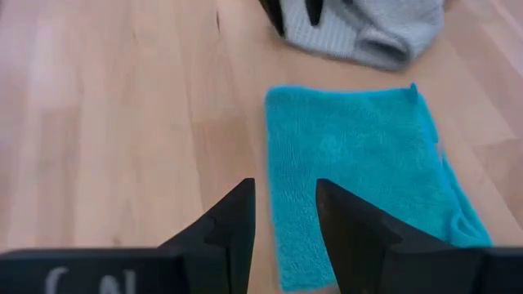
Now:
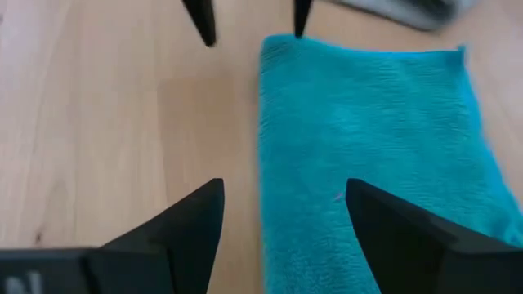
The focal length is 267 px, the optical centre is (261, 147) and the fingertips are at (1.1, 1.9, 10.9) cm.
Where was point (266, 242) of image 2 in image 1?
[277, 235]
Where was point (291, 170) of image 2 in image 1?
[292, 183]
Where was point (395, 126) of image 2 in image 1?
[367, 147]
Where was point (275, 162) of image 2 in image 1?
[281, 178]
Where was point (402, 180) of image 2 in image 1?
[374, 186]
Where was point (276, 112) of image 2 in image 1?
[279, 142]
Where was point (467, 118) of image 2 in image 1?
[423, 137]
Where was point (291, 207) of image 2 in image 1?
[293, 210]
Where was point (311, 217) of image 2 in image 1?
[307, 216]
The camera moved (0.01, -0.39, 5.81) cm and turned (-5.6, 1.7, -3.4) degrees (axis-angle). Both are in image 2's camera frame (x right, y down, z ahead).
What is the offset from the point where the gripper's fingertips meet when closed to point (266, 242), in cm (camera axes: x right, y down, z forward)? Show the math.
Same point in image 1: (277, 235)
Lens distortion: small
Without the rotation = (277, 235) rotated by (5.6, -1.7, 3.4) degrees = (264, 207)
Shift in y = 207 - 242 = -35 px
Pixels from centre = 207 - 147 = 60 px
Depth = (focal length * move down - pixels from centre * move ahead) / shift = (267 * (-0.39) - 60 * 5.81) / (-35) = (-104.13 - 348.6) / (-35) = -452.73 / (-35) = 12.9 cm
Right of the camera = (x - centre x) * depth / focal length = (266 - 261) * 12.9 / 267 = 0.2 cm
Down from the camera = (y - centre y) * depth / focal length = (242 - 147) * 12.9 / 267 = 4.6 cm
Offset = (right, down, depth) - fingertips = (0.2, 4.6, 12.9) - (1.1, 1.9, 10.9) = (-0.9, 2.7, 2.0) cm
If I closed now, would that point be between the fingertips? no
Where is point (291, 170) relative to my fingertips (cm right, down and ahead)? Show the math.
Same point in image 1: (292, 183)
Lens distortion: small
Without the rotation = (292, 183) rotated by (5.6, -1.7, 3.4) degrees = (282, 158)
Shift in y = 158 - 170 = -12 px
Pixels from centre = 158 - 147 = 11 px
Depth = (focal length * move down - pixels from centre * move ahead) / shift = (267 * (-0.39) - 11 * 5.81) / (-12) = (-104.13 - 63.91) / (-12) = -168.04 / (-12) = 14.0 cm
Right of the camera = (x - centre x) * depth / focal length = (291 - 261) * 14.0 / 267 = 1.6 cm
Down from the camera = (y - centre y) * depth / focal length = (170 - 147) * 14.0 / 267 = 1.2 cm
Offset = (right, down, depth) - fingertips = (1.6, 1.2, 14.0) - (1.1, 1.9, 10.9) = (0.5, -0.7, 3.1) cm
If I closed now, would that point be between the fingertips? no
